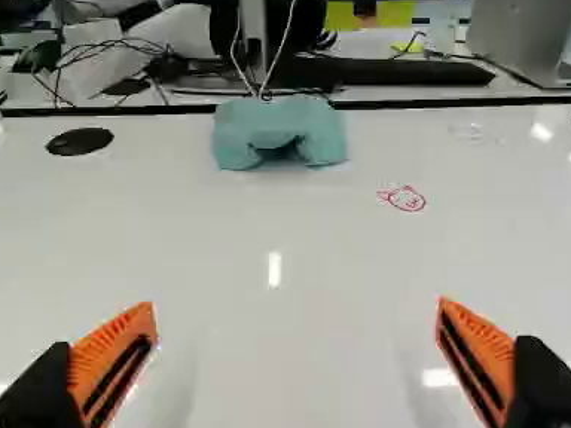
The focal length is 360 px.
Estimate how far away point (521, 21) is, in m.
0.706
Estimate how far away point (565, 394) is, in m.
0.110
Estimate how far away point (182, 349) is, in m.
0.258
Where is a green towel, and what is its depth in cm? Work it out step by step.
Position in the image: (302, 128)
Edge pixels: (213, 135), (343, 128)
Size in pixels = √((343 - 213)² + (135 - 128)²) = 130 px
True size ≈ 17.7 cm
Depth = focal length × true size / size in pixels = 360 × 17.7 / 130 = 49.0 cm
